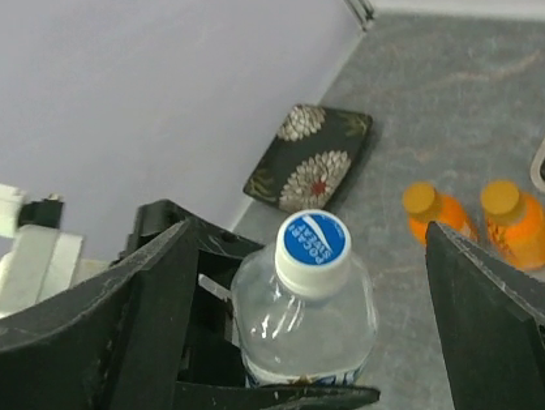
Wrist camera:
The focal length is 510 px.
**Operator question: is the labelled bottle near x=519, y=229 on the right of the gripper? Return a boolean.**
true

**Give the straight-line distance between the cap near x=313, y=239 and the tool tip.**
2.1 inches from the fingertips.

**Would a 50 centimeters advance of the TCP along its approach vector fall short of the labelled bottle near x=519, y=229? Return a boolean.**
false

